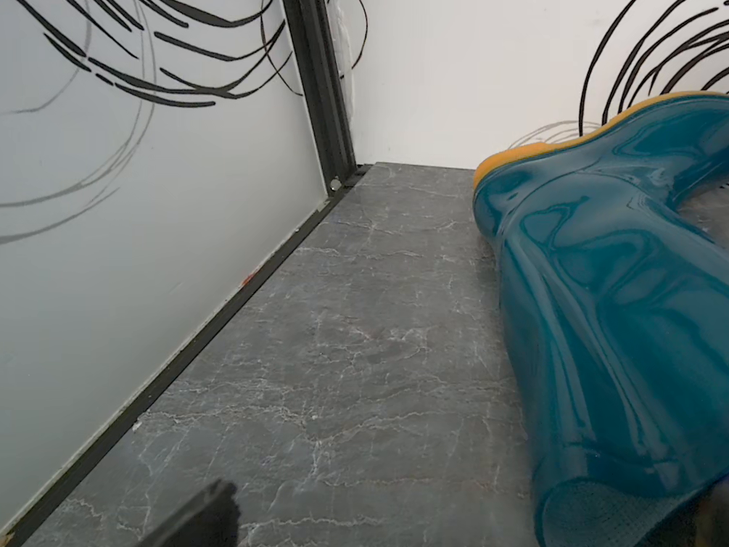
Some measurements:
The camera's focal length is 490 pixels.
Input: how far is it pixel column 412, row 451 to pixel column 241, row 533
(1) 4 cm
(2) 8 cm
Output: (2)
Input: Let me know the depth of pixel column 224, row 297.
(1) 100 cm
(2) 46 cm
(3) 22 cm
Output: (2)
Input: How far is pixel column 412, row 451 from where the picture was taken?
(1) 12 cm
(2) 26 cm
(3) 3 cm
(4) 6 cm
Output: (2)
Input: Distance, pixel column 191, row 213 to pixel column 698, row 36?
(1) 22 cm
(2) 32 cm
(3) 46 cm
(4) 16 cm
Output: (3)
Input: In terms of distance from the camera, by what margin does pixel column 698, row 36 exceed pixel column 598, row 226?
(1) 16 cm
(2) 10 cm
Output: (2)
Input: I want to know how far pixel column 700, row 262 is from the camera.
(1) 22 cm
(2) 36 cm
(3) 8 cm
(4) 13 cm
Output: (1)
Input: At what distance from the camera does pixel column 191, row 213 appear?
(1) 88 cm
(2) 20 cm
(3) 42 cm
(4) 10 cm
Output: (3)
